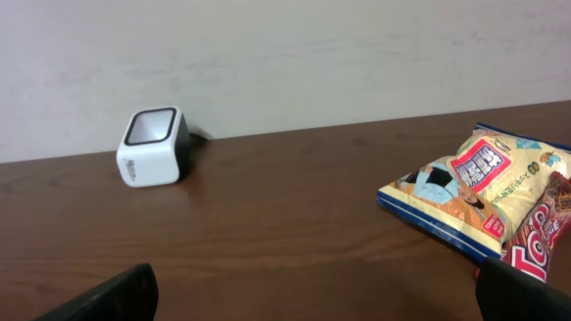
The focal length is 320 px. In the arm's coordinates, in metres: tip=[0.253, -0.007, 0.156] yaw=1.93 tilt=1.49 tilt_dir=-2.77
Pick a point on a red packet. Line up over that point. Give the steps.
Red packet: at (539, 240)
Spot straight below the gripper: below the picture
Offset right in the picture ≈ 0.191 m
Offset up in the picture ≈ 0.156 m
Picture right, in the arm's axes = (cos(yaw), sin(yaw)) = (cos(1.93), sin(1.93)) = (-0.352, 0.936)
Picture up, in the arm's axes = (-sin(yaw), cos(yaw)) = (-0.936, -0.352)
Move = offset right * picture right + offset up * picture up = 0.191 * (-0.352, 0.936) + 0.156 * (-0.936, -0.352) = (-0.213, 0.124) m
Goal = tip + move = (0.253, -0.007) + (-0.213, 0.124) = (0.040, 0.117) m
Length of the move = sqrt((-0.213)^2 + 0.124^2) = 0.246 m
Already lined up (within 0.02 m)? 0.246 >= 0.02, so no
